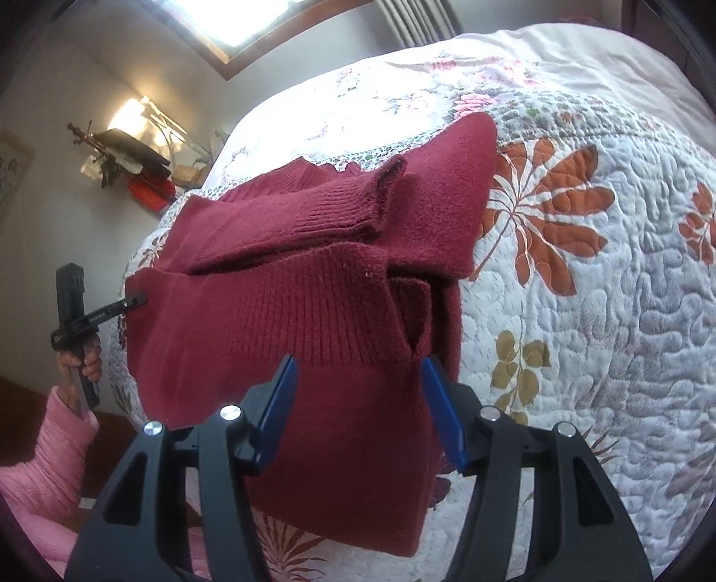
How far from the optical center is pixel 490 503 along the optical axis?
4.2cm

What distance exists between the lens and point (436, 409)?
9.3cm

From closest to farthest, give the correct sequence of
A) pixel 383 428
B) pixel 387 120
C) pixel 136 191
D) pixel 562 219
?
1. pixel 383 428
2. pixel 562 219
3. pixel 387 120
4. pixel 136 191

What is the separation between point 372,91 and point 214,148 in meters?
2.063

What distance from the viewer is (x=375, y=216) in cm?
16.1

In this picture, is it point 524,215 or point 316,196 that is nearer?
point 524,215

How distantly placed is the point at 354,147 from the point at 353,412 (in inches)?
24.08

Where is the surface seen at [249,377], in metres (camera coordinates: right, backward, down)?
(-0.076, -0.173, 0.058)

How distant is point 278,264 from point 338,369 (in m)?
0.089

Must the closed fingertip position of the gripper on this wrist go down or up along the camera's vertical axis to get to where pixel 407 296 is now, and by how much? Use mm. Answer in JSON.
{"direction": "up", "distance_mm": 35}

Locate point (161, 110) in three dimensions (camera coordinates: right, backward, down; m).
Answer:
(-1.989, -1.733, -1.836)

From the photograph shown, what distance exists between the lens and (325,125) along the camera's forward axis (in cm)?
71.9

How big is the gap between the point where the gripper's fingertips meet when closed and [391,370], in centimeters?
1.9

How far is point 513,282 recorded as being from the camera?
0.537 ft

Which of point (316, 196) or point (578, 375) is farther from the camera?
point (316, 196)

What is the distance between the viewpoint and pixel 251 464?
6.1 centimetres

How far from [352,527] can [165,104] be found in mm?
3145

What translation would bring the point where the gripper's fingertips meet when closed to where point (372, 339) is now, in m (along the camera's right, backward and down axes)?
(0.006, -0.018, -0.011)

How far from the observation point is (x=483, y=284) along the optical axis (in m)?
0.159

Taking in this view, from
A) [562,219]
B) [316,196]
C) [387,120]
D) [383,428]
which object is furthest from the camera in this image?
[387,120]

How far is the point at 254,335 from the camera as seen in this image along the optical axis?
0.183 m

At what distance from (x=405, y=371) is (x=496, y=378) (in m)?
0.072

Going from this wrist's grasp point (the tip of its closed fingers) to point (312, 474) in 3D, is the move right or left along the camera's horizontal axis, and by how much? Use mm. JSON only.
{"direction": "left", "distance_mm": 29}

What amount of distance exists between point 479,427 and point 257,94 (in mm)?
2420

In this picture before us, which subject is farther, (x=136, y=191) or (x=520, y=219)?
(x=136, y=191)

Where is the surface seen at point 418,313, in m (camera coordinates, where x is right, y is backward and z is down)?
(0.030, -0.138, 0.010)

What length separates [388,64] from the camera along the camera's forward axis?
68.7 cm
